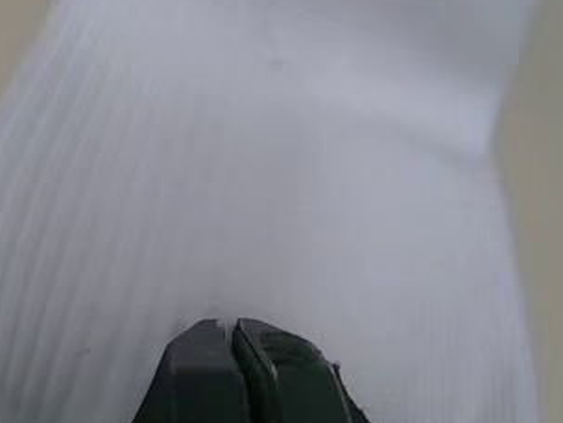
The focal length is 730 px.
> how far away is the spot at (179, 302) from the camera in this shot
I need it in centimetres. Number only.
9.7
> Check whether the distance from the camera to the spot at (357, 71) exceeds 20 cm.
No.
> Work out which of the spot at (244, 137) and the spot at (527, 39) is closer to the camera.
spot at (244, 137)
